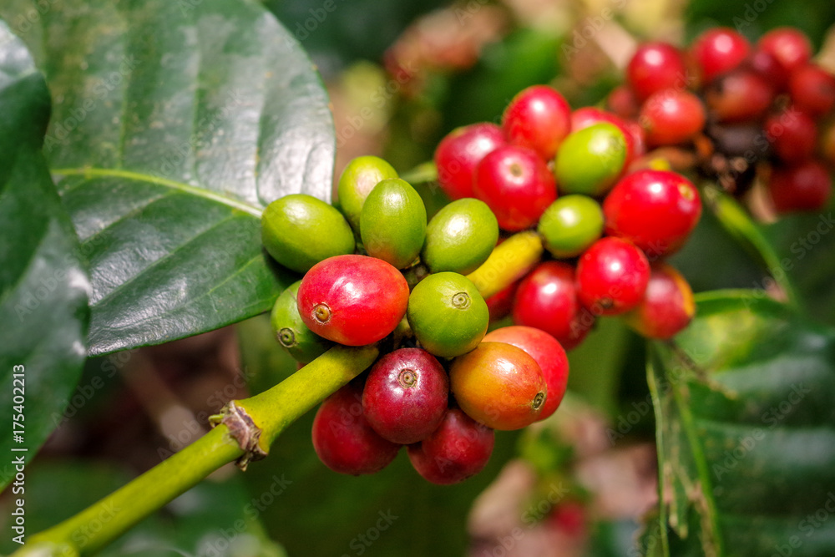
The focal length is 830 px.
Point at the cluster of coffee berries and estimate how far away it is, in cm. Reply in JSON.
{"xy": [407, 326], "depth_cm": 11.6}
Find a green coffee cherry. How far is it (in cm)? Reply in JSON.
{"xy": [304, 231], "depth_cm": 11.8}
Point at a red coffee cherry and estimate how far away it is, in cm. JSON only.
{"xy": [352, 299], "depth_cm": 10.5}
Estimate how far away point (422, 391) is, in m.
0.11
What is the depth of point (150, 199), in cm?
13.6
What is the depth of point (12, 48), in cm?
11.0
